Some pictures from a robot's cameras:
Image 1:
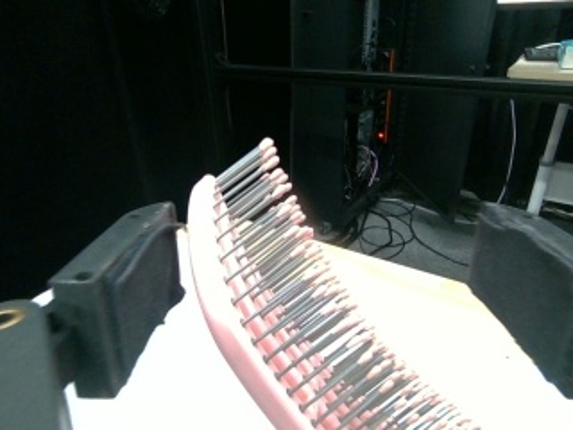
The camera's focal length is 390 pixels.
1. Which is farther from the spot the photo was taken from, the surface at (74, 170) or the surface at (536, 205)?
The surface at (536, 205).
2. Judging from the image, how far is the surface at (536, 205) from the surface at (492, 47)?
0.68 m.
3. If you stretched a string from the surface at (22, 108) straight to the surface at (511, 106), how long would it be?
1.52 m.
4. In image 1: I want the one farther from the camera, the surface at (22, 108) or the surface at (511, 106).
The surface at (511, 106).
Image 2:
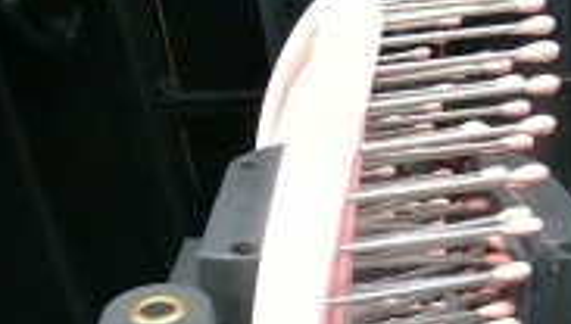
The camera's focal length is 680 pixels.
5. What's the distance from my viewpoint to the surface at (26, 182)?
1.37 m.
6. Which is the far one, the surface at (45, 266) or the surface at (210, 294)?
The surface at (45, 266).
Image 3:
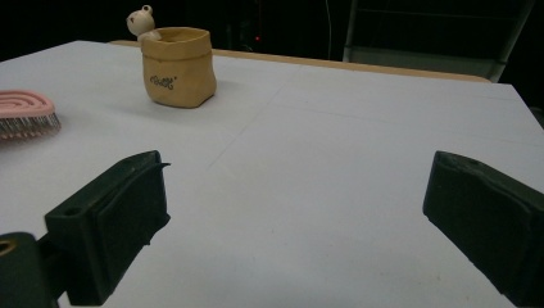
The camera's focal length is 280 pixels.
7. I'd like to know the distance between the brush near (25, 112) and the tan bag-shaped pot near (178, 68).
0.15 m.
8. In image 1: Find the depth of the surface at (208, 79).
1.28 m.
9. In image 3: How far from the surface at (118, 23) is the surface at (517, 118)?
1.68 m.
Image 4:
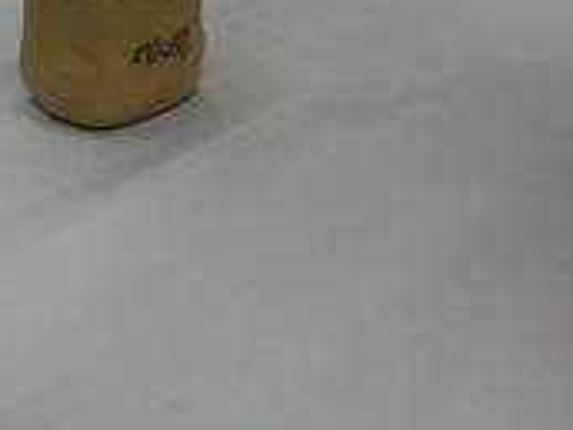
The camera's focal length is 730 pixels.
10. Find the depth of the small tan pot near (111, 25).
0.28 m.
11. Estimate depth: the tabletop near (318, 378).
0.20 m.
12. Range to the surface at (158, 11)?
0.29 m.
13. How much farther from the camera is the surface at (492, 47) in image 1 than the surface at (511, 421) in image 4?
1.37 m.
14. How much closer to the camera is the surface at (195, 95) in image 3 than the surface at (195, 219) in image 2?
1.25 m.
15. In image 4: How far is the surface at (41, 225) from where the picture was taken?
0.25 m.
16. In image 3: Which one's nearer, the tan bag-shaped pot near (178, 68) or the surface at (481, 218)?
The surface at (481, 218).
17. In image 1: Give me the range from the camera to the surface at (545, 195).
1.41 m.
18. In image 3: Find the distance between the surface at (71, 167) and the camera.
0.24 m.
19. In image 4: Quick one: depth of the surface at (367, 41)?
0.42 m.
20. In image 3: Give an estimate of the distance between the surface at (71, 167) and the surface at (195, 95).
0.14 m.
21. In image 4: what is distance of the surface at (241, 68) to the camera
0.37 m.
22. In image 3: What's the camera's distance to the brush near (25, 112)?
0.26 m.
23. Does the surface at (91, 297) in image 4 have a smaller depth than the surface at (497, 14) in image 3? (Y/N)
Y.
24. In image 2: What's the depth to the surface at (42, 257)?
1.41 m.
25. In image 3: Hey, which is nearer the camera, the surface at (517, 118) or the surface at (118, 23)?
The surface at (517, 118).
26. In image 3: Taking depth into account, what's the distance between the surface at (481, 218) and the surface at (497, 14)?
1.73 m.
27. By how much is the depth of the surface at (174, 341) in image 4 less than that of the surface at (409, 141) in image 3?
0.06 m.
